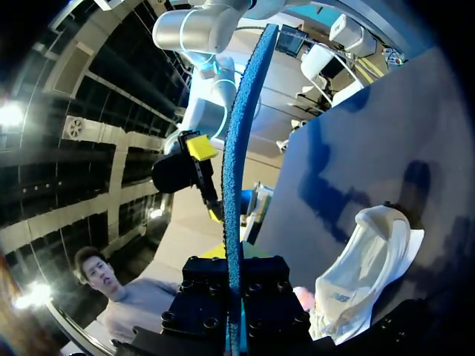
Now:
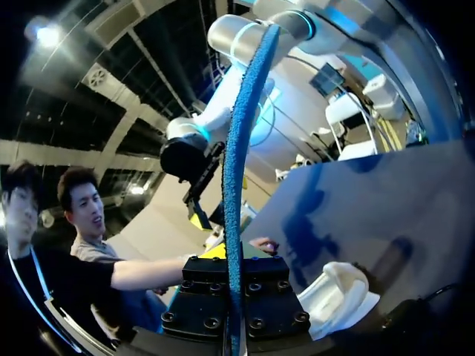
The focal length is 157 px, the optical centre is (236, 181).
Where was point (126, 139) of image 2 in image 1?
[126, 171]
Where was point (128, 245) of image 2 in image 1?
[166, 267]
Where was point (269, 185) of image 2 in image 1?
[276, 159]
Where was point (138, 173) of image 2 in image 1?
[150, 197]
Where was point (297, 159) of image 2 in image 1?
[293, 125]
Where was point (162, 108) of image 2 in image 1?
[148, 129]
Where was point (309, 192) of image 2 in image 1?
[316, 150]
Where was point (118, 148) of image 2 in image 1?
[122, 182]
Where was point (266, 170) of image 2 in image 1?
[267, 146]
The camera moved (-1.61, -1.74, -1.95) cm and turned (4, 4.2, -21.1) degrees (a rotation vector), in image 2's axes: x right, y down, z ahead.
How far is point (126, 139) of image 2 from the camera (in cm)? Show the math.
In image 1: (126, 171)
Lens distortion: too large to triangulate
Estimated depth ≈ 379.4 cm
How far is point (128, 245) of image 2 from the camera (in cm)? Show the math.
In image 1: (166, 267)
Lens distortion: too large to triangulate
Estimated depth ≈ 190.0 cm
